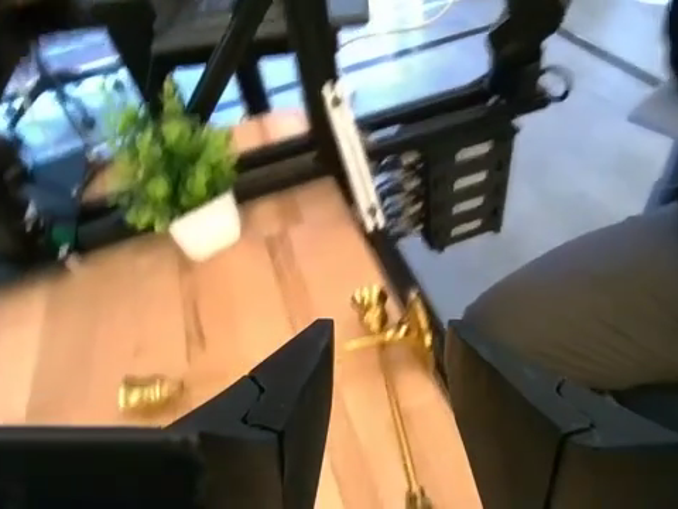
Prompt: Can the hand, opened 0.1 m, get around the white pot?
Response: Yes

